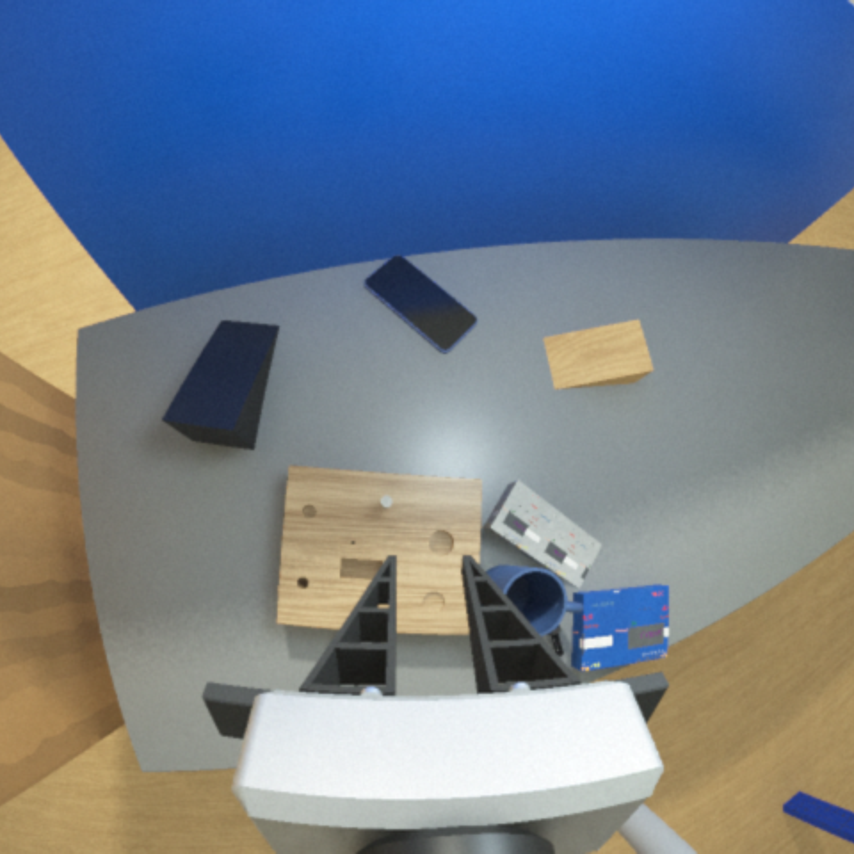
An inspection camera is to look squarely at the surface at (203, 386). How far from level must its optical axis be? 59 degrees.
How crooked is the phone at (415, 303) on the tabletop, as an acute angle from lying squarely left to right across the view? 42 degrees.
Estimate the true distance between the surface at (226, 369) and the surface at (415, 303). 24 cm.
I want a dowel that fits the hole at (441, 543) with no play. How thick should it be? 3 cm.
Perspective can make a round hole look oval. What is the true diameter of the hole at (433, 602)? 2 cm.
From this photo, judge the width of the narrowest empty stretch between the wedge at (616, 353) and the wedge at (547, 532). 14 cm.
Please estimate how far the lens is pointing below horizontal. 74 degrees.
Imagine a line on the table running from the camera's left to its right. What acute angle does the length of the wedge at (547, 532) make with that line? 32 degrees.
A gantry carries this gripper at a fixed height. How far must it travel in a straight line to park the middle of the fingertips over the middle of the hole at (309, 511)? 9 cm.
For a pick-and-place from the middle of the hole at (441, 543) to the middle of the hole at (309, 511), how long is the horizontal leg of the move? 14 cm.
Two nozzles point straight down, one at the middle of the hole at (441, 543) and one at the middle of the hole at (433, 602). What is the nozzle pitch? 6 cm.
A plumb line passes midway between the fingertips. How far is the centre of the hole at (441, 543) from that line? 6 cm.
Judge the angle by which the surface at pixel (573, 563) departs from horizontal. 15 degrees.
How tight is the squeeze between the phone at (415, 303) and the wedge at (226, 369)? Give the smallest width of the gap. 12 cm.
